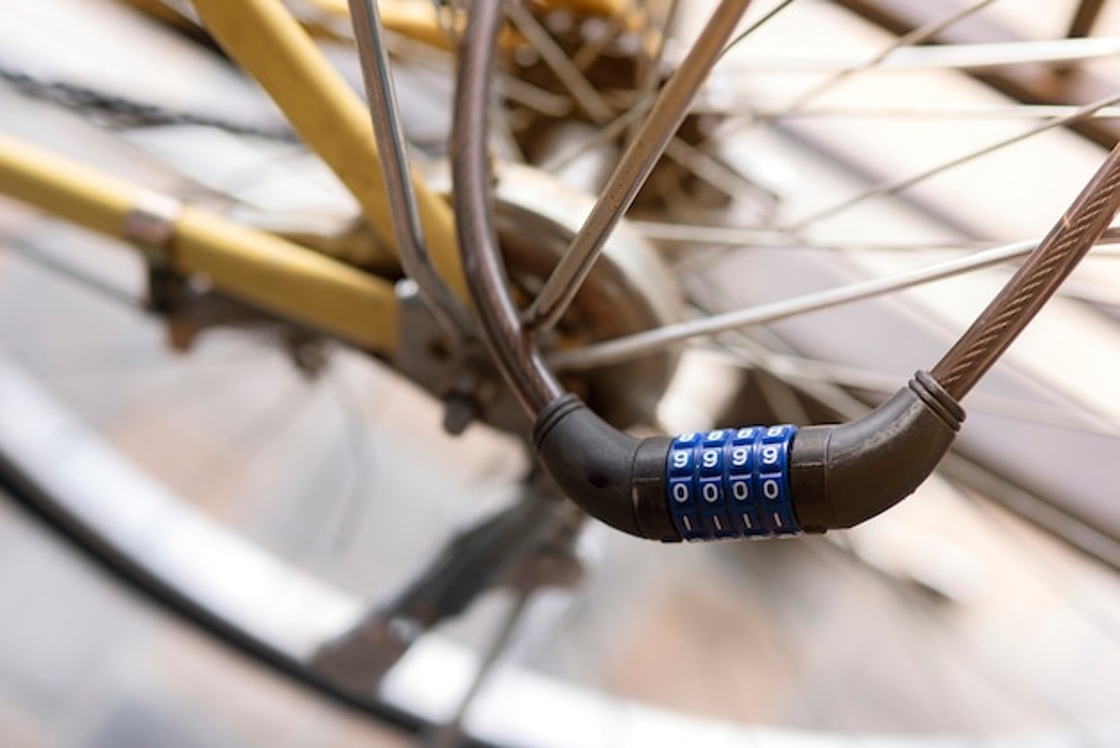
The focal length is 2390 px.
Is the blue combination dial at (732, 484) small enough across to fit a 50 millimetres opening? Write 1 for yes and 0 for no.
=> 1
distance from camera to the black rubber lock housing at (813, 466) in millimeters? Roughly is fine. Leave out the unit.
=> 485
